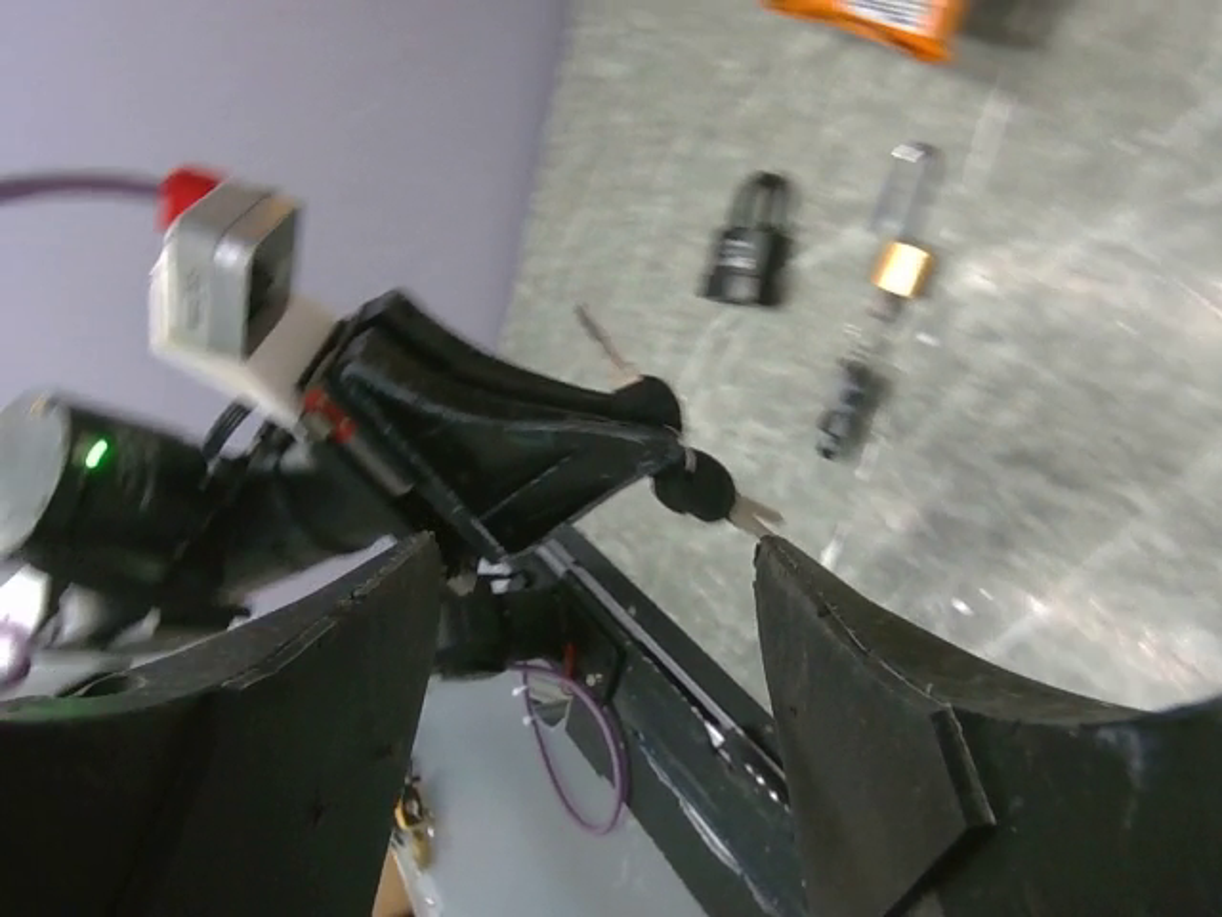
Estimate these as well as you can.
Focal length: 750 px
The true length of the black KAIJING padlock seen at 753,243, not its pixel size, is 92 millimeters.
